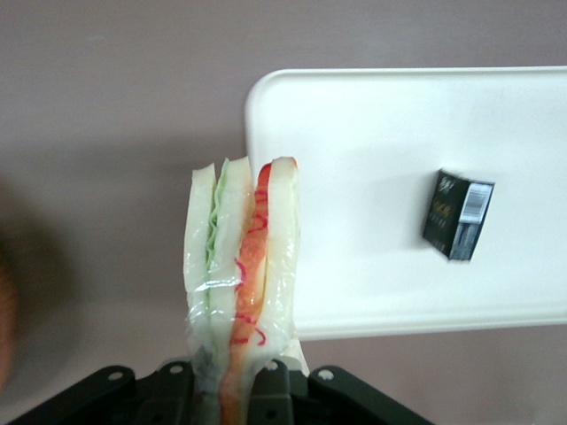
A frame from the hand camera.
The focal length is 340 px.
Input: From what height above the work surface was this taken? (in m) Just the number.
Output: 0.322
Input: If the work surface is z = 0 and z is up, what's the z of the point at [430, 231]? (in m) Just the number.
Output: 0.022
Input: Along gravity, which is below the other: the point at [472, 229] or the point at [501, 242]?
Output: point at [501, 242]
